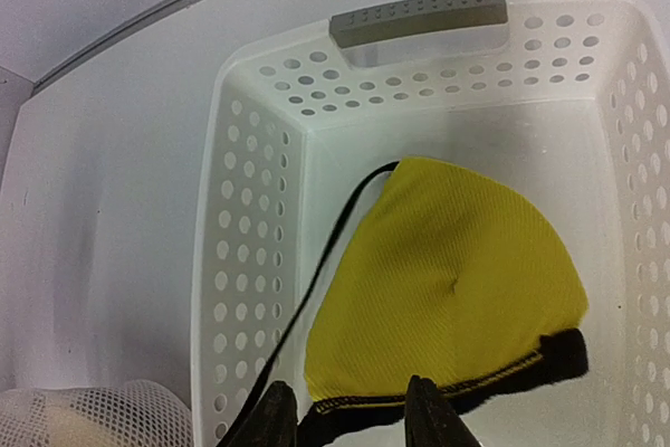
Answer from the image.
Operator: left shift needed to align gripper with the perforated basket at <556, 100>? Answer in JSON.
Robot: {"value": false}
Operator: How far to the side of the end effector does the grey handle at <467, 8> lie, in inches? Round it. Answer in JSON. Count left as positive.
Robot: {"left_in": -2}
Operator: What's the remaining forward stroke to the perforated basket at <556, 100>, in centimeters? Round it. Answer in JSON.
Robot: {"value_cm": 14}
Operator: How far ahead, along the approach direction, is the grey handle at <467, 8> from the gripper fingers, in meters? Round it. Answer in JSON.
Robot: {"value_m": 0.10}
